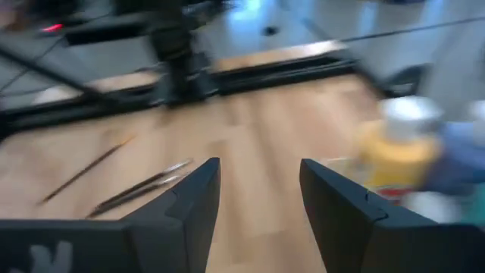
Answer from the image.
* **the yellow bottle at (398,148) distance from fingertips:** 12.5 cm
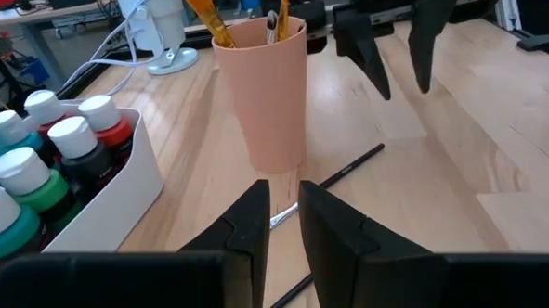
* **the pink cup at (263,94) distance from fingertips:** 14.1 cm
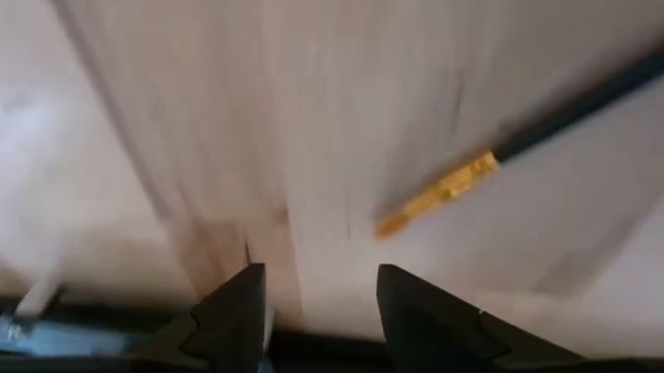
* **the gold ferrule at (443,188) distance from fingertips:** 4.2 cm
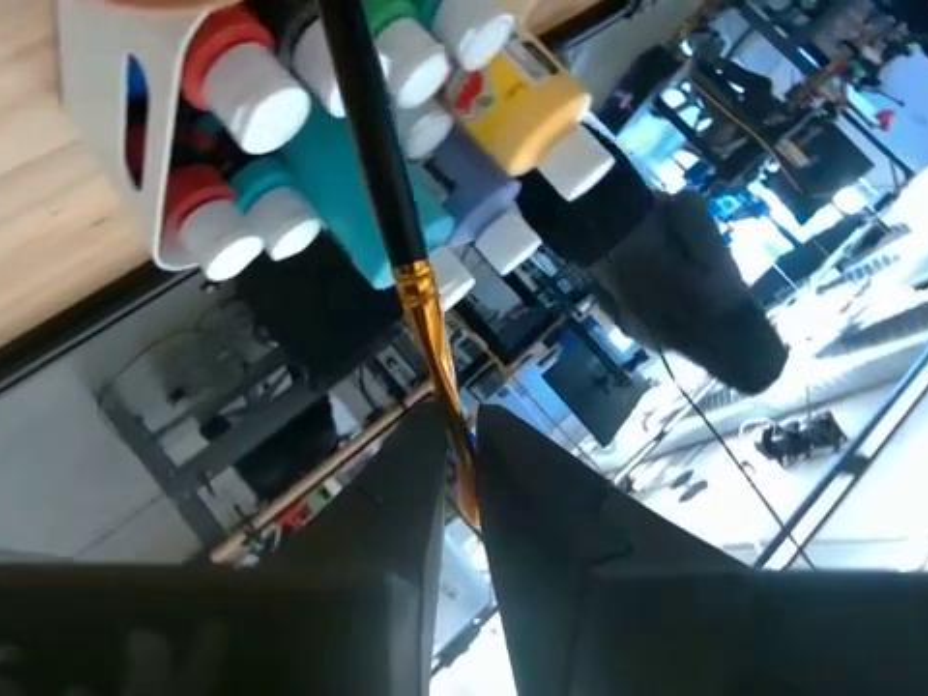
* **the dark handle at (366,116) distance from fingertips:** 5.8 cm
